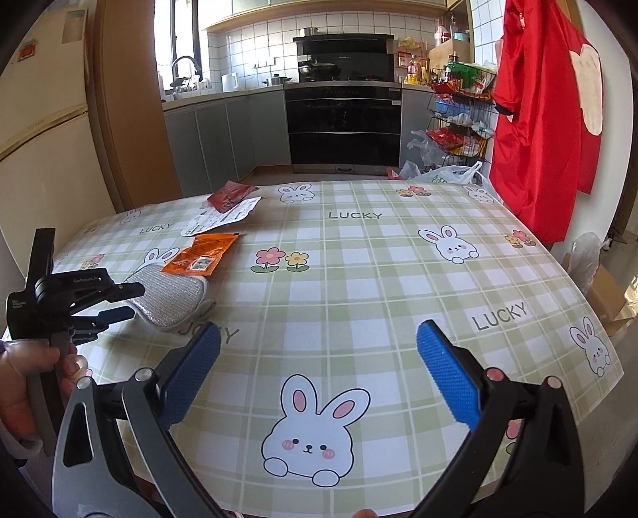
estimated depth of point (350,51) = 1.637 m
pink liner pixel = can't see any pink liner
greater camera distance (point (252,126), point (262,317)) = point (252,126)
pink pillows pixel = not found
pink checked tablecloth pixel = not visible
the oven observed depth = 1.712 m
